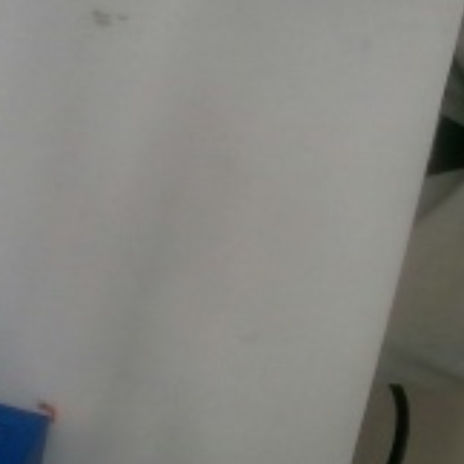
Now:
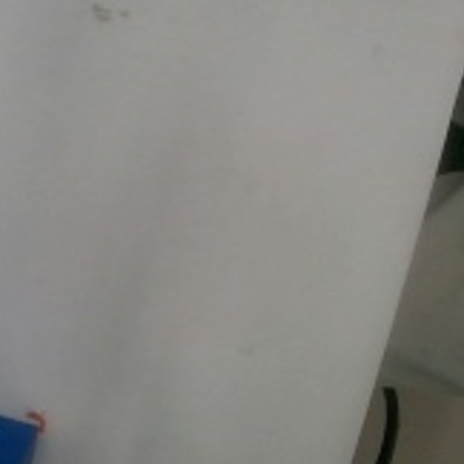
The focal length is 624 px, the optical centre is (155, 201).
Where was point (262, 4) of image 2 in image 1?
[254, 5]
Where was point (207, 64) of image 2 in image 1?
[203, 64]
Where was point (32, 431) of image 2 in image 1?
[44, 421]
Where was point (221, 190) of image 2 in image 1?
[220, 184]
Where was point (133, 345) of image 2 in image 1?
[138, 336]
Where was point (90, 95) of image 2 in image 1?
[92, 97]
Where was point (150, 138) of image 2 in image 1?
[150, 136]
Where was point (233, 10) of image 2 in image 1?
[226, 11]
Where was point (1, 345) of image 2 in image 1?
[11, 338]
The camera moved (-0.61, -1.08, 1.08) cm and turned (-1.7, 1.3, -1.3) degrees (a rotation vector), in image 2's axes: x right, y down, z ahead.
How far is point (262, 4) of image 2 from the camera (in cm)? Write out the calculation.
Same point in image 1: (254, 5)
Lens distortion: small
Corrected for the turn = (254, 5) rotated by (1.7, -1.3, 1.3) degrees = (245, -13)
Disparity in x = 245 − 262 = -17 px
Pixels from centre = 245 − 155 = 90 px
Depth = (focal length × move right − pixels from centre × move ahead) ÷ disparity = (624 × (-0.61) − 90 × 1.08) ÷ (-17) = (-380.64 − 97.2) ÷ (-17) = -477.84 ÷ (-17) = 28.1 cm
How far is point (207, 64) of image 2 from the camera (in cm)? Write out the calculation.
Same point in image 1: (203, 64)
Lens distortion: small
Corrected for the turn = (203, 64) rotated by (1.7, -1.3, 1.3) degrees = (192, 46)
Disparity in y = 46 − 64 = -18 px
Pixels from centre = 46 − 201 = -155 px
Depth = (focal length × move down − pixels from centre × move ahead) ÷ disparity = (624 × (-1.08) − (-155) × 1.08) ÷ (-18) = (-673.92 − (-167.4)) ÷ (-18) = -506.52 ÷ (-18) = 28.1 cm
